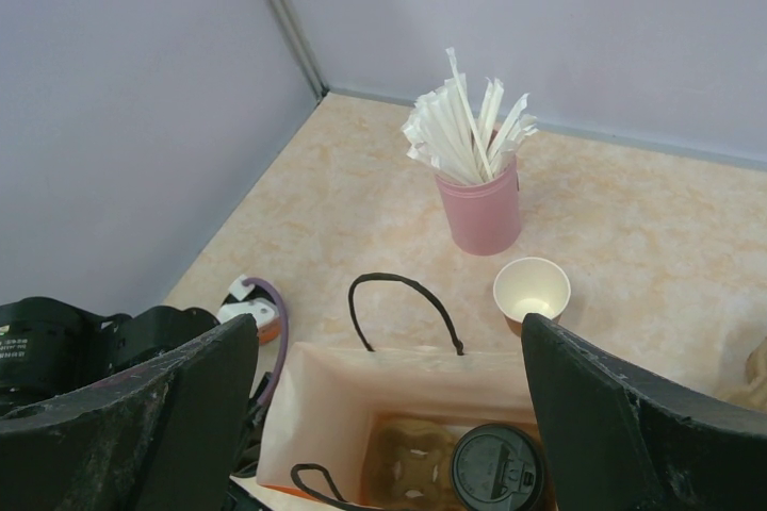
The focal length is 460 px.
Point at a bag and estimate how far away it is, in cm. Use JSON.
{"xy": [346, 388], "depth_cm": 45.4}
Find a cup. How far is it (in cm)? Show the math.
Pixel: (532, 286)
Edge pixels: (496, 305), (568, 280)
Span in the image = sqrt((568 - 496)^2 + (305 - 280)^2) = 76 px
Actual span ≈ 9.1 cm
Distance = focal length * actual span / span in the image = 460 * 9.1 / 76 = 55.1 cm
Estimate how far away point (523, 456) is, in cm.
42.2
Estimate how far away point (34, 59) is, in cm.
60.3
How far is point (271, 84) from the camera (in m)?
0.942
